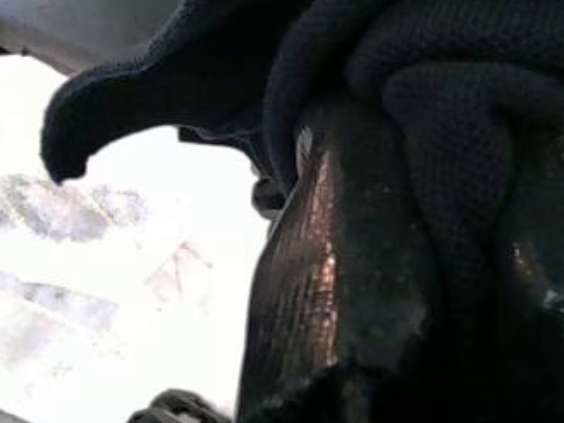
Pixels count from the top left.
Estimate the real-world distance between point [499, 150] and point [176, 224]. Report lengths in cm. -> 87.9 centimetres
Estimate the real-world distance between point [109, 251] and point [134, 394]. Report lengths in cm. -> 18.2 centimetres
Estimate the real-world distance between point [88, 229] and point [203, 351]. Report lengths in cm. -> 22.9 centimetres
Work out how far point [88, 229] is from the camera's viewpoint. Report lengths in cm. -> 94.6 centimetres
